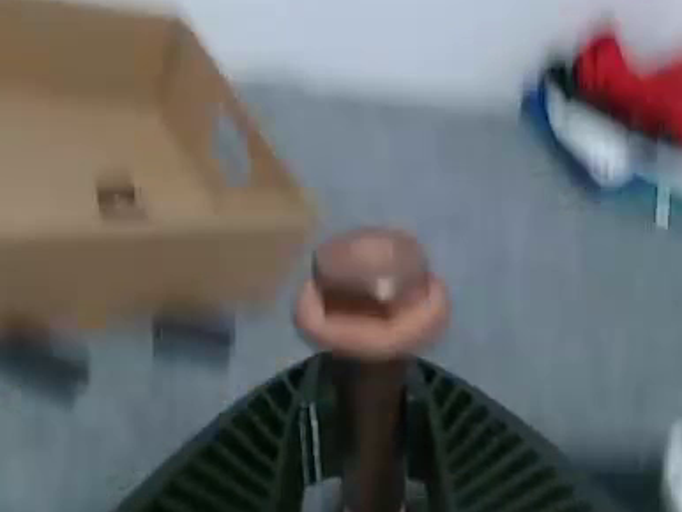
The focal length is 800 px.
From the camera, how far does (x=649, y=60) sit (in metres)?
0.79

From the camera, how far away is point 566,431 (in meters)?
0.43

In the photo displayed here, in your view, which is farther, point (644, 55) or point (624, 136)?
point (644, 55)

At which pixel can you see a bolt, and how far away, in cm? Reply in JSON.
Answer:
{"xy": [368, 286], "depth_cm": 10.1}

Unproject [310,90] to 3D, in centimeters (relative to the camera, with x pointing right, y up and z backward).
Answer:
(-2.4, 12.8, -62.0)

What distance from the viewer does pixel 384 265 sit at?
101 mm

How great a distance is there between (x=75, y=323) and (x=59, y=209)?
8.4cm

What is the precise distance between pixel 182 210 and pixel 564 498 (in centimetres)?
37.9

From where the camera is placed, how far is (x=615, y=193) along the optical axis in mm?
679

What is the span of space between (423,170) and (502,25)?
17.4cm

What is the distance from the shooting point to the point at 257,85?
59.2cm

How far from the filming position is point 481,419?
0.366ft

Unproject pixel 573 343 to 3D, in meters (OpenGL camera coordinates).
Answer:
(0.148, -0.056, -0.499)

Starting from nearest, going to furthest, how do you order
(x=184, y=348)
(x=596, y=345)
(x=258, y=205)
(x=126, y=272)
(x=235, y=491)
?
(x=235, y=491), (x=126, y=272), (x=184, y=348), (x=258, y=205), (x=596, y=345)

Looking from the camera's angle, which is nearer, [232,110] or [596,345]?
[232,110]

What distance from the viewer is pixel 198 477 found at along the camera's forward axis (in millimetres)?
103

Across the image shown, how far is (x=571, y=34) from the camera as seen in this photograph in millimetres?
718
